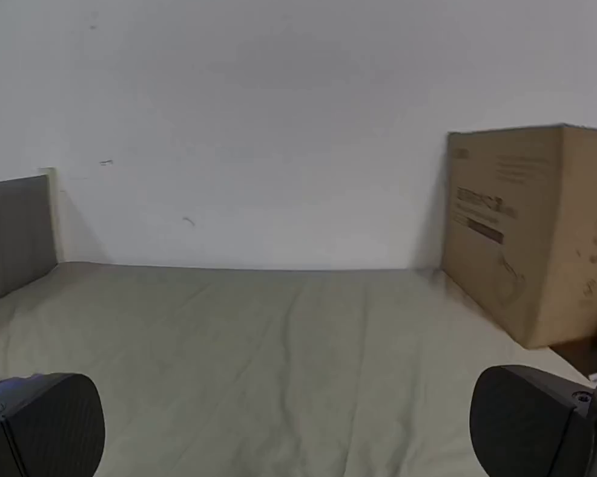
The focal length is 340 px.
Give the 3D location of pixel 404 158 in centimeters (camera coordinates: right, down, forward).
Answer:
(36.7, -27.2, 113.2)

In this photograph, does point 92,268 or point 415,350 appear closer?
point 415,350

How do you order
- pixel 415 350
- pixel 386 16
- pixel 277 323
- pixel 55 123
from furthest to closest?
pixel 55 123 > pixel 386 16 > pixel 277 323 > pixel 415 350

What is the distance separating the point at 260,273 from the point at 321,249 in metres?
0.232

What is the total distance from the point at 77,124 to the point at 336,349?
120.8cm

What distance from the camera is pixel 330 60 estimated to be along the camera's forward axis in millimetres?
1050

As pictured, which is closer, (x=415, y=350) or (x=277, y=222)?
(x=415, y=350)

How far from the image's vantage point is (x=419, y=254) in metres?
1.214

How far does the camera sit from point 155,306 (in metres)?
0.878

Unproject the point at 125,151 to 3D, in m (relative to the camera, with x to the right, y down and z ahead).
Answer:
(-0.634, -0.309, 1.129)

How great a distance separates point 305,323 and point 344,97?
0.741m

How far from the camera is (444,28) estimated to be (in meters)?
1.002

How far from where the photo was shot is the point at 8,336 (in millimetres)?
620

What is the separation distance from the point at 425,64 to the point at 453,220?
55.2 centimetres

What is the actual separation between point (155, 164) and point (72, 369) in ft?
2.594

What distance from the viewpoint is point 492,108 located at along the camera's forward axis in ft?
3.514

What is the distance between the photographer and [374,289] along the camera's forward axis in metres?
1.019

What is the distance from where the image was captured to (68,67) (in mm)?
1040

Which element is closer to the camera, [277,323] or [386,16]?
[277,323]

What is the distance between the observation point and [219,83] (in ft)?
3.522

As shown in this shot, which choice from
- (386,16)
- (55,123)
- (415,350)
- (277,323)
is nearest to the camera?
(415,350)

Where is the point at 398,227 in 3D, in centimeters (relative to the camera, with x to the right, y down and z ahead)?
(35.3, -3.7, 118.9)

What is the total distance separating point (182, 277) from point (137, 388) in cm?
59.3
